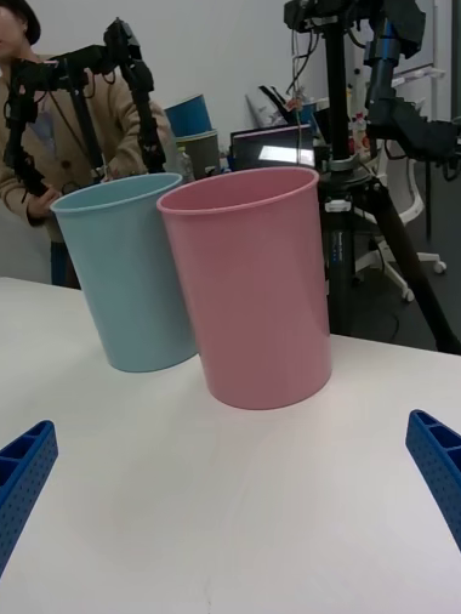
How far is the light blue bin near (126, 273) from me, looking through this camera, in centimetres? approximately 54.1 centimetres
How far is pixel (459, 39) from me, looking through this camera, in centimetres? approximately 468.5 centimetres
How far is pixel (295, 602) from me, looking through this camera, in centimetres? approximately 31.0 centimetres
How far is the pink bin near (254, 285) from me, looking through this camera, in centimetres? approximately 43.3 centimetres
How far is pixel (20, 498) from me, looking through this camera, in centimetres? approximately 12.1 centimetres
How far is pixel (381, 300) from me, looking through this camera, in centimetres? approximately 228.1 centimetres
